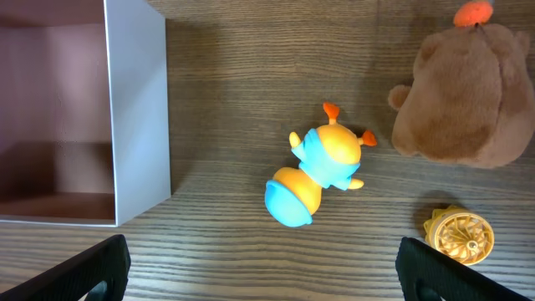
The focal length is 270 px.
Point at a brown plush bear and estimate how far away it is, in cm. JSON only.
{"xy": [465, 124], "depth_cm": 18.3}
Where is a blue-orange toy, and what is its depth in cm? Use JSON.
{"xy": [328, 153], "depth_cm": 22.7}
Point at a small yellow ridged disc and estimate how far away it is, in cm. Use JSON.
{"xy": [460, 233], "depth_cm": 24.1}
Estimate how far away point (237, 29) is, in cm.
27.4
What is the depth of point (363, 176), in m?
0.271
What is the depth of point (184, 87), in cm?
28.4
